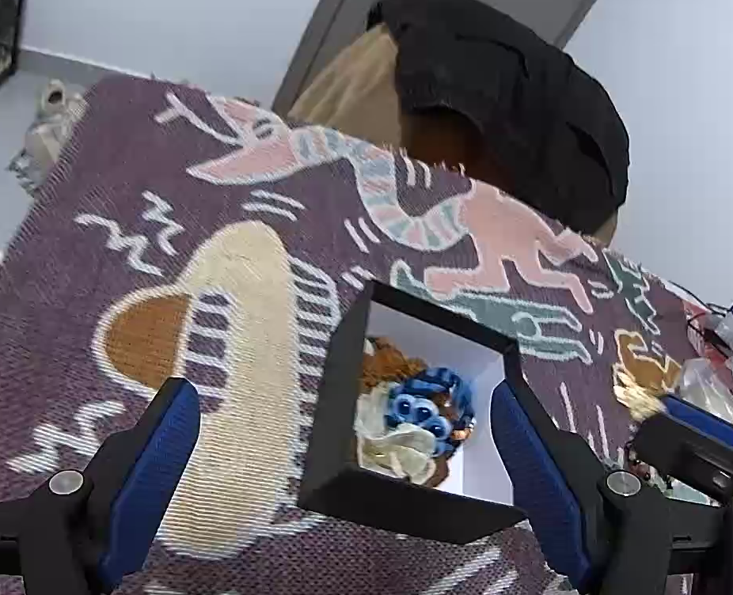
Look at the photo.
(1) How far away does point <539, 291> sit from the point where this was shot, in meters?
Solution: It's roughly 0.464 meters from the lens.
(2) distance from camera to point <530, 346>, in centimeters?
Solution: It's about 39.7 centimeters away.
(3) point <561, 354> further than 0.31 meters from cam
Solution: Yes.
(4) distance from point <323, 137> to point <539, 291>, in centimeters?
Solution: 25.6 centimeters
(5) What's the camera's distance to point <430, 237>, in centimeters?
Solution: I'd estimate 43.1 centimeters.
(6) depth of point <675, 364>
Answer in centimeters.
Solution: I'd estimate 51.5 centimeters.
